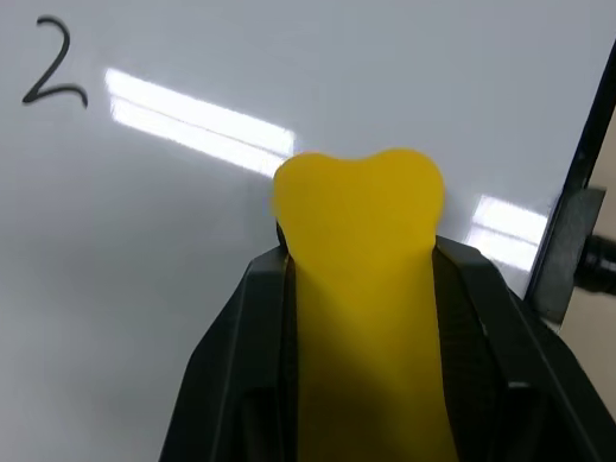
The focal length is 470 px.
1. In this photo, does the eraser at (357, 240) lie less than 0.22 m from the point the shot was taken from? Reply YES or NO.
YES
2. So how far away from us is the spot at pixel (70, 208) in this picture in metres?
0.124 m
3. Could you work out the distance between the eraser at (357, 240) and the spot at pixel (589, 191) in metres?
0.064 m
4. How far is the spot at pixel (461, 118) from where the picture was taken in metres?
0.117 m
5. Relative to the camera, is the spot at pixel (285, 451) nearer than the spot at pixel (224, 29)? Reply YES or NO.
YES
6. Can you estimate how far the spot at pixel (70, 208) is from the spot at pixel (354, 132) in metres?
0.078 m
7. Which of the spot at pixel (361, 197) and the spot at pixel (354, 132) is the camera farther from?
The spot at pixel (354, 132)
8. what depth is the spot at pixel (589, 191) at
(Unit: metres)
0.113 m
